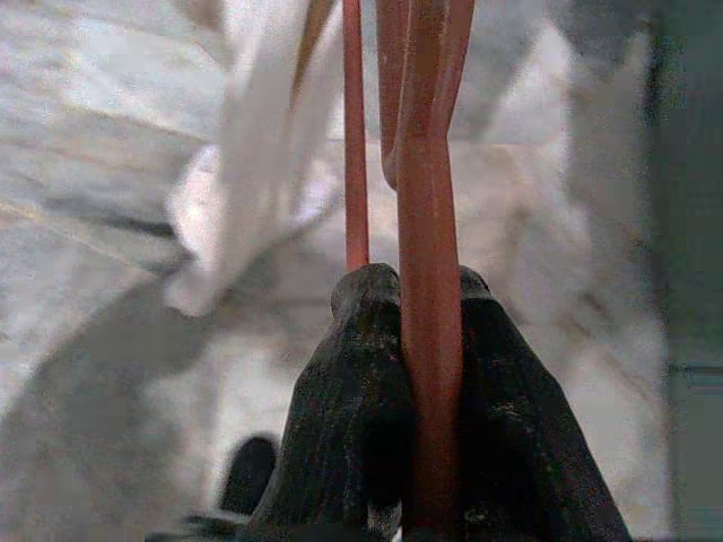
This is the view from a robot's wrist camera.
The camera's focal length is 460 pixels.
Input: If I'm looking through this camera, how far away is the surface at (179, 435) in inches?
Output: 23.2
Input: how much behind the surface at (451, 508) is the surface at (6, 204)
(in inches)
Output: 21.5
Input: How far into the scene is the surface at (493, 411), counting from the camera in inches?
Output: 2.2
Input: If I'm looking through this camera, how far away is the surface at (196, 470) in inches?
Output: 23.0
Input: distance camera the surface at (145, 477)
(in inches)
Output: 22.5
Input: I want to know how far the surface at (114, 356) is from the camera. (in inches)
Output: 23.4
